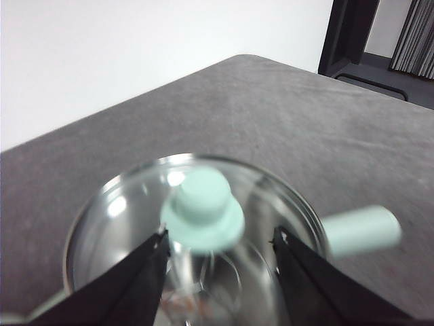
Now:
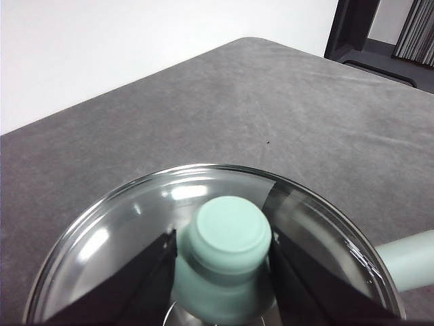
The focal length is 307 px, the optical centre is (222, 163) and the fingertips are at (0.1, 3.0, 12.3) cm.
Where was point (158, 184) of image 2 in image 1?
[159, 169]
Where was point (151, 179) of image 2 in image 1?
[154, 164]
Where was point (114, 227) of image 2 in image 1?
[128, 198]
